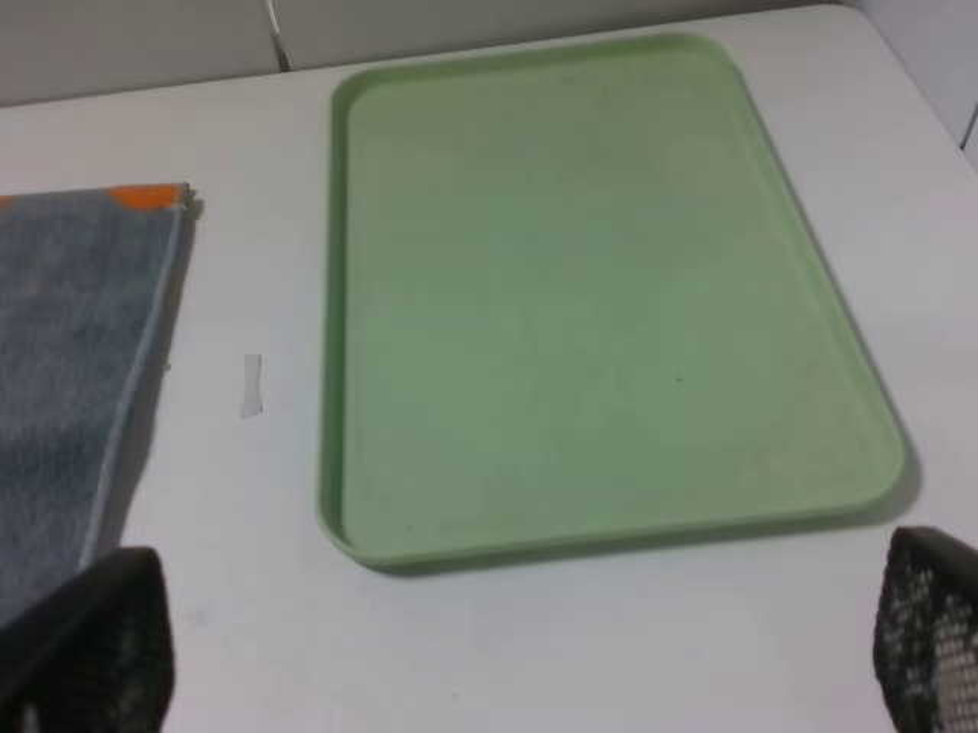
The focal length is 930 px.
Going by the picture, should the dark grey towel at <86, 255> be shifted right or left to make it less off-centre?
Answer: right
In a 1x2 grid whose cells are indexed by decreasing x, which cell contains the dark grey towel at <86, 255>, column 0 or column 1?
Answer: column 1
